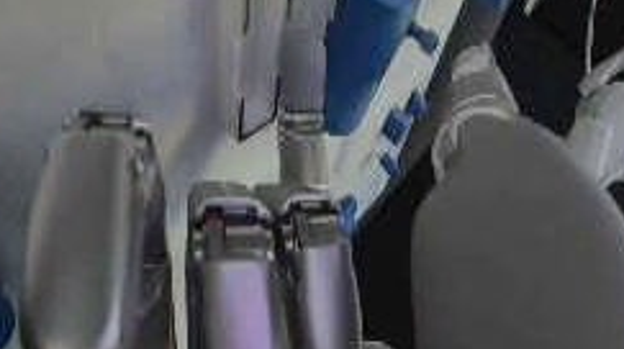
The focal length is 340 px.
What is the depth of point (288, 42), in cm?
11.2
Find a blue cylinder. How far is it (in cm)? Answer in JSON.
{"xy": [376, 6], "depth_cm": 11.2}
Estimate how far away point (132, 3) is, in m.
0.07
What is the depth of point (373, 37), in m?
0.12
